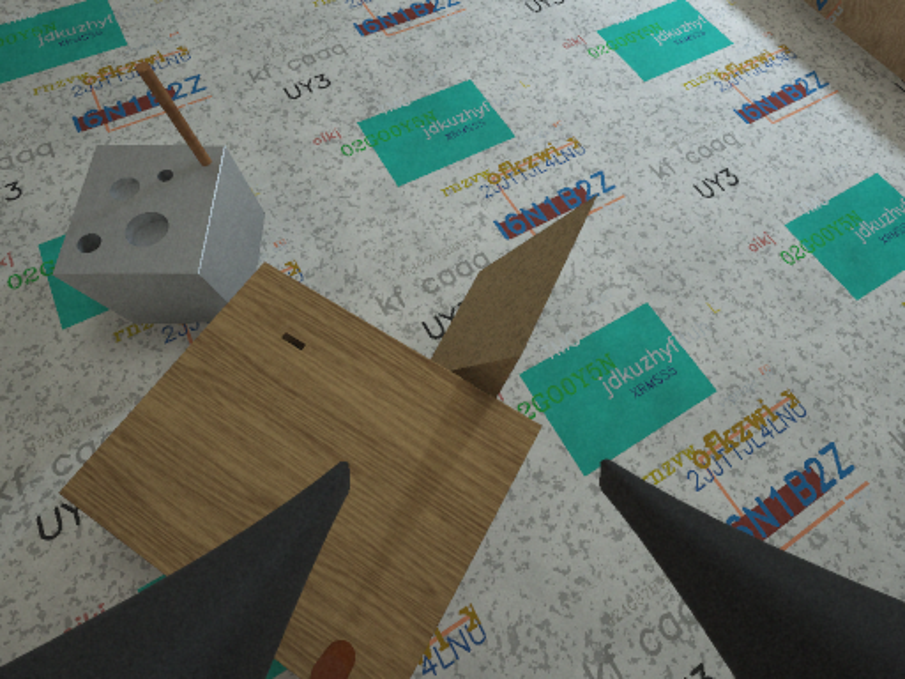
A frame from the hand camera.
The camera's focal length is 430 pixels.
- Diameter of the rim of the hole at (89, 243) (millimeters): 15
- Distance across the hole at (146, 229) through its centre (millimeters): 27
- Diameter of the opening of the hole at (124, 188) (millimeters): 19
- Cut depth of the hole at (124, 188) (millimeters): 5
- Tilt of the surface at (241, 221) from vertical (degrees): 0
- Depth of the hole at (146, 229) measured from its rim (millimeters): 10
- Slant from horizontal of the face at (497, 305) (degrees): 66
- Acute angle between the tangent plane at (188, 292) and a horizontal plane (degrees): 90
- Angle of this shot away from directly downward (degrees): 21
